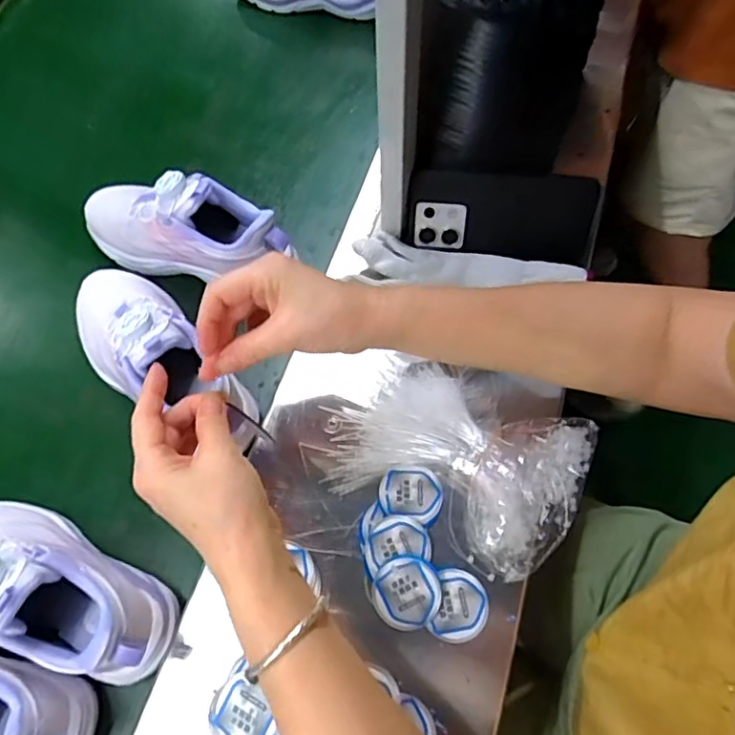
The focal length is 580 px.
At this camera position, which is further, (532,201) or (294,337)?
(532,201)

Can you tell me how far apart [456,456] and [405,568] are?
9.3 centimetres

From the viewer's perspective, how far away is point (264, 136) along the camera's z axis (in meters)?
0.679

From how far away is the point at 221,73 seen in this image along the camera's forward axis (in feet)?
2.367

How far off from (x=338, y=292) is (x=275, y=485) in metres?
0.185

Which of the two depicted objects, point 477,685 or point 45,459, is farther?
point 477,685

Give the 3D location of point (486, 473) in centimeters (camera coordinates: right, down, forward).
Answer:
(9.0, 8.1, 44.2)

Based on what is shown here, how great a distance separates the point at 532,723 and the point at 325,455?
1.023ft

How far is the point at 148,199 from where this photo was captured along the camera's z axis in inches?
20.56

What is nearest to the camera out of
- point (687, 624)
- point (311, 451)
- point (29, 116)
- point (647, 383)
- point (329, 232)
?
point (687, 624)

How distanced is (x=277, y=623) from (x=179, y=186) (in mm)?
364

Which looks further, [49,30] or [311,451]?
[49,30]

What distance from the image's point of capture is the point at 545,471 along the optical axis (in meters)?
0.443

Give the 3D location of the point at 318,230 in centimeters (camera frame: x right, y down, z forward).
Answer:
(-5.1, -14.3, 60.9)

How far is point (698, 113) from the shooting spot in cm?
75.0

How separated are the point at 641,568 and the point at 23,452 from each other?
56.5cm

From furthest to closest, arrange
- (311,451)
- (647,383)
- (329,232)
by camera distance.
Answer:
(329,232), (311,451), (647,383)

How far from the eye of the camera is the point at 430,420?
464 mm

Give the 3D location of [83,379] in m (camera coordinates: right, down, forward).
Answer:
(-0.263, 0.011, 0.539)

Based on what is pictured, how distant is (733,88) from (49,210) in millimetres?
832

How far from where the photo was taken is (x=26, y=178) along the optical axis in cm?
66.3

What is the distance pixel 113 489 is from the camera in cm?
49.2

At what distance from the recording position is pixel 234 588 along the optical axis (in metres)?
0.322
